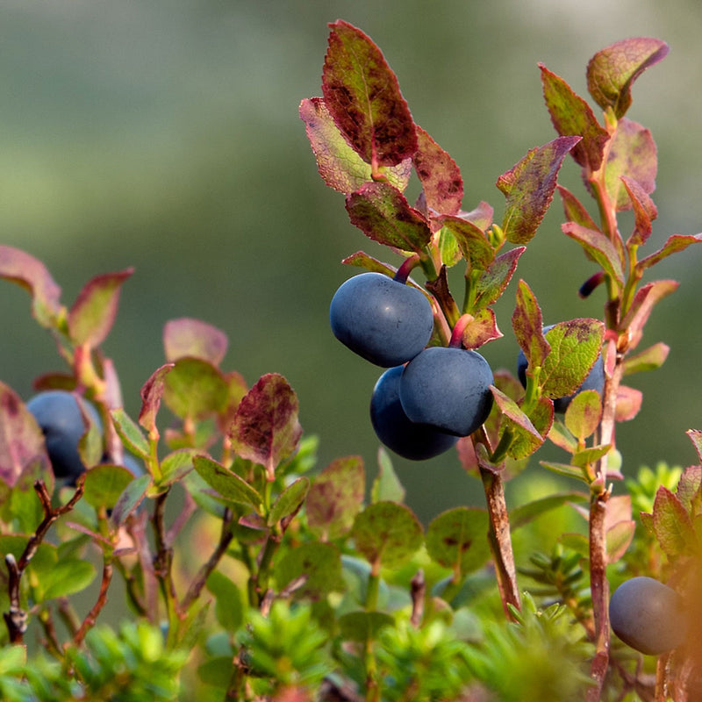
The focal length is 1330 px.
With the blueberry seen at (381, 318) set to zero depth, the surface at (0, 466) sits at 2.5 cm.
The distance from the camera to the green leaf seen at (366, 97) is 10.7 cm.
From the viewpoint of this photo, the surface at (370, 113) is 10.8 cm away.
As far as I can tell, the surface at (415, 358) is 11.4 cm from the camera.
The image puts the surface at (591, 175) at a depth of 12.6 cm.
The estimated distance from the blueberry seen at (381, 318) to the green leaf seen at (366, 97) is 1.8 cm.
Taking depth into account, the surface at (415, 358) and the surface at (370, 113) are 2.1 cm apart.
The estimated distance from the surface at (591, 175) to the surface at (0, 466) is 6.6 cm.
